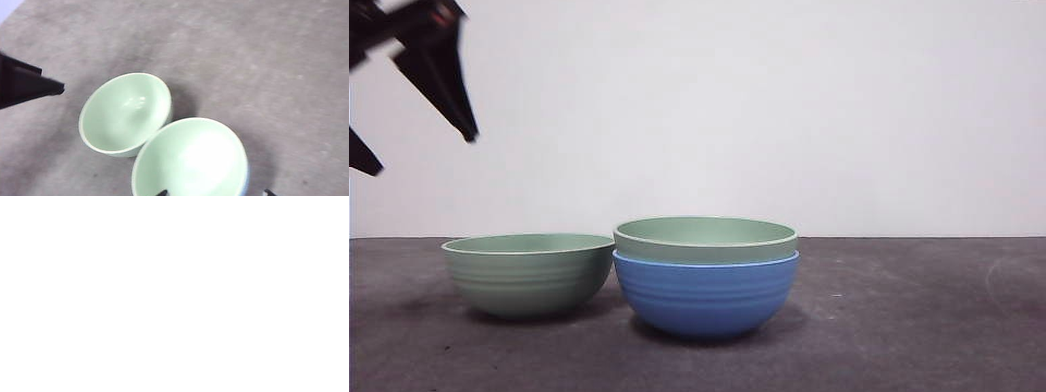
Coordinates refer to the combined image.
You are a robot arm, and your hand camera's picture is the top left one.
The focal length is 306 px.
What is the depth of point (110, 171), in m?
0.455
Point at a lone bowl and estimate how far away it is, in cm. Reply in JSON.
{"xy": [126, 112], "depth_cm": 49.8}
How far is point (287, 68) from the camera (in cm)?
47.1
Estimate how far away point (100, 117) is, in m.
0.462
